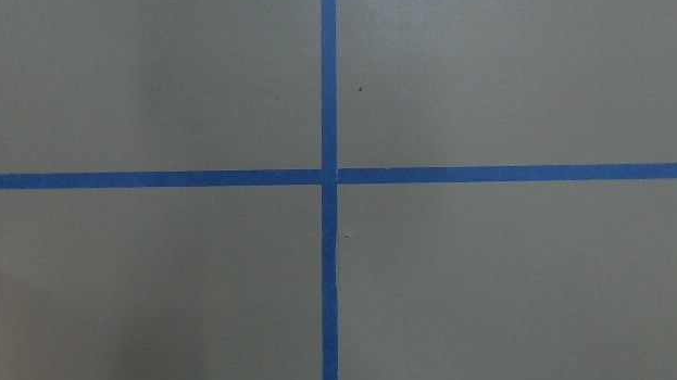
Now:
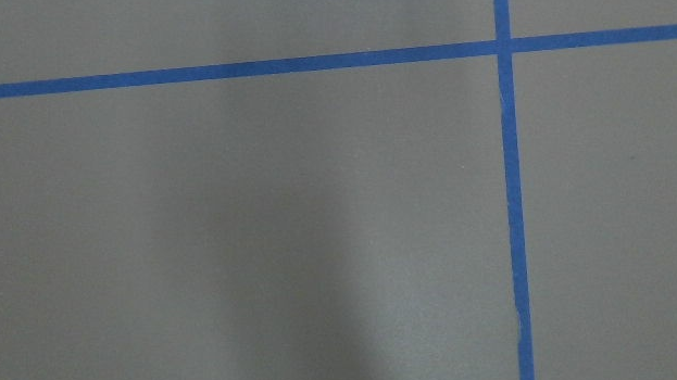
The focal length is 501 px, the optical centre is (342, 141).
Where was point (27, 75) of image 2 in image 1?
[419, 160]
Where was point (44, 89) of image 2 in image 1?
[437, 177]
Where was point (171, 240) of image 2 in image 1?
[580, 359]
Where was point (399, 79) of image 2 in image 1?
out of view
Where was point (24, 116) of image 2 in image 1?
[413, 206]
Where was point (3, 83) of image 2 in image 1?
[391, 166]
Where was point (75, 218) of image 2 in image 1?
[469, 328]
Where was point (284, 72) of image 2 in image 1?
out of view
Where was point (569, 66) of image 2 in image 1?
out of view
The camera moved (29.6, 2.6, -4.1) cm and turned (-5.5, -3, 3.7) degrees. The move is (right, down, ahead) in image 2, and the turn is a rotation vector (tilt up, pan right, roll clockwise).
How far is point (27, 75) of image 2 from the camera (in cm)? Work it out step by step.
In image 1: (419, 160)
Lens distortion: small
Corrected for the turn = (419, 160) rotated by (5.5, 3, -3.7) degrees = (446, 106)
Parallax in x = 446 - 27 = 419 px
Pixels from centre = 446 - 342 = 104 px
Depth = (focal length * move right - pixels from centre * move ahead) / parallax = (501 * 29.6 - 104 * (-4.1)) / 419 = (14829.6 - (-426.4)) / 419 = 15256 / 419 = 36.4 cm
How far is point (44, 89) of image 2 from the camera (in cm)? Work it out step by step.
In image 1: (437, 177)
Lens distortion: small
Corrected for the turn = (437, 177) rotated by (5.5, 3, -3.7) degrees = (465, 122)
Parallax in x = 465 - 44 = 421 px
Pixels from centre = 465 - 342 = 123 px
Depth = (focal length * move right - pixels from centre * move ahead) / parallax = (501 * 29.6 - 123 * (-4.1)) / 421 = (14829.6 - (-504.3)) / 421 = 15333.9 / 421 = 36.4 cm
